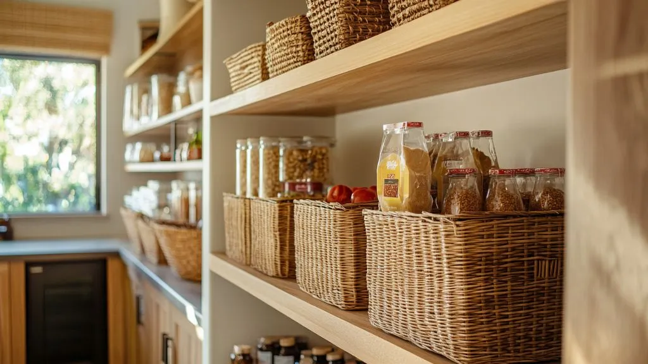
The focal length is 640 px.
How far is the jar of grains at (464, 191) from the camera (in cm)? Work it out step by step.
Endpoints: (460, 168), (460, 214)
Actual size ≈ 6.7 cm
Apparent size = 214 - 168 = 46 px
Depth = focal length * actual size / apparent size = 640 * 6.7 / 46 = 93.2 cm
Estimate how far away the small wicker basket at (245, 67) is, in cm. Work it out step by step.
Endpoints: (223, 63), (265, 49)
Actual size ≈ 11.0 cm
Apparent size = sqrt((265 - 223)^2 + (63 - 49)^2) = 44 px
Depth = focal length * actual size / apparent size = 640 * 11.0 / 44 = 160.0 cm
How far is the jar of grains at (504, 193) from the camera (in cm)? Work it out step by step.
Endpoints: (503, 168), (503, 212)
Actual size ≈ 6.2 cm
Apparent size = 212 - 168 = 44 px
Depth = focal length * actual size / apparent size = 640 * 6.2 / 44 = 90.2 cm
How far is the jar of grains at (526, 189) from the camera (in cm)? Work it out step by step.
Endpoints: (525, 168), (527, 210)
Actual size ≈ 6.4 cm
Apparent size = sqrt((527 - 525)^2 + (210 - 168)^2) = 42 px
Depth = focal length * actual size / apparent size = 640 * 6.4 / 42 = 97.5 cm
